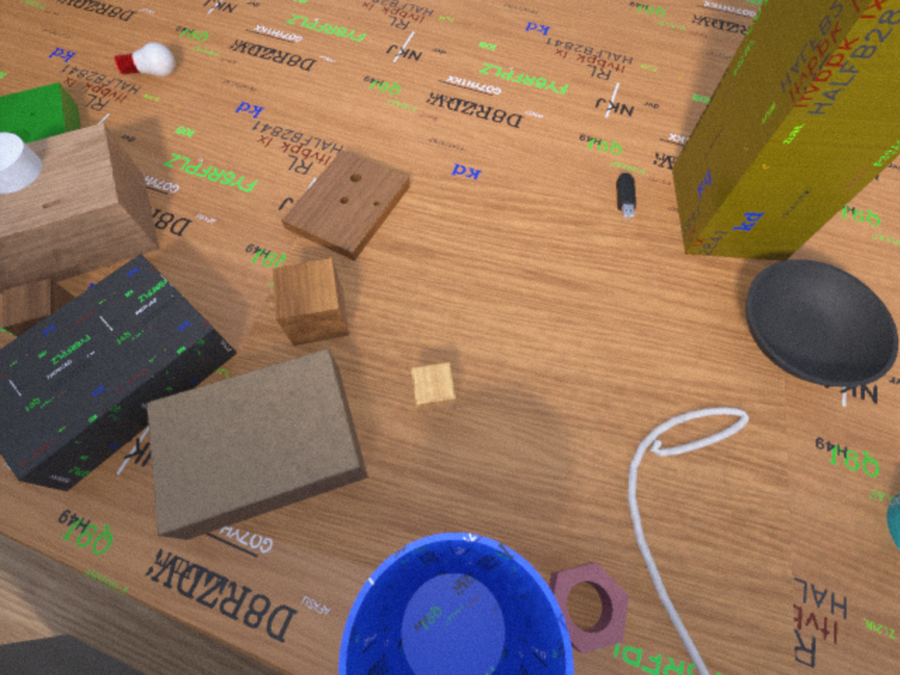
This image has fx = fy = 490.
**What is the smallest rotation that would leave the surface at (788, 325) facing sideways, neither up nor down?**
90°

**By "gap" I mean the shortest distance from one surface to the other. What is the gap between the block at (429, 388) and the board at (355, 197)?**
4 inches

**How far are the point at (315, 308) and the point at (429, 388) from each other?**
4 inches

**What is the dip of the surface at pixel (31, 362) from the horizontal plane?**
0°

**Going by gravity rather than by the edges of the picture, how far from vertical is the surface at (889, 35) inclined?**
0°

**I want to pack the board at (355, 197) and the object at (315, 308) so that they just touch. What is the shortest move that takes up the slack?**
1 inch

